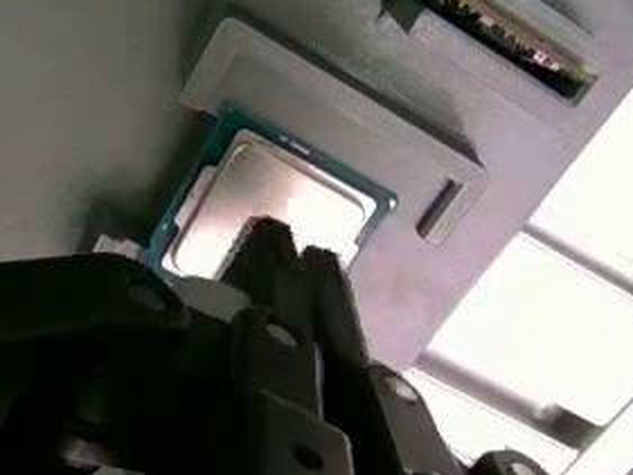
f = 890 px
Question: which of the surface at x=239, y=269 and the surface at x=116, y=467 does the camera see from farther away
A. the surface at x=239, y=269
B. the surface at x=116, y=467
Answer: A

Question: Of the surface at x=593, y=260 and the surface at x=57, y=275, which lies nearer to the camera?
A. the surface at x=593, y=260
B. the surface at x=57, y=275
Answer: B

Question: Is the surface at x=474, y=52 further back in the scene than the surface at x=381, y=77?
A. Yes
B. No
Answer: B

